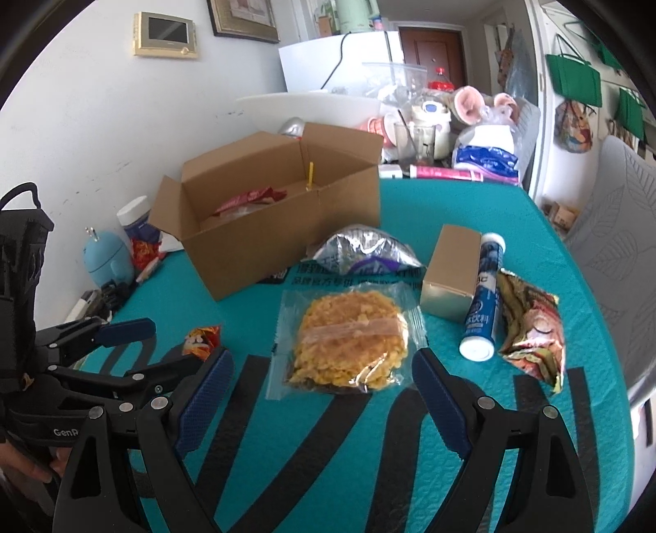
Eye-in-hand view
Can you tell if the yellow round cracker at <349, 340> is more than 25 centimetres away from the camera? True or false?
False.

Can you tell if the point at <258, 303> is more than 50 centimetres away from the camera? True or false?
False.

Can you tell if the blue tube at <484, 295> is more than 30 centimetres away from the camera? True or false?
False.

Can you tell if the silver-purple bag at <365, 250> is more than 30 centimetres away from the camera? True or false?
False.

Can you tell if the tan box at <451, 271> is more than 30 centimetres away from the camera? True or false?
False.

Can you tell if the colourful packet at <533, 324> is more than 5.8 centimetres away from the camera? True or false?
True.

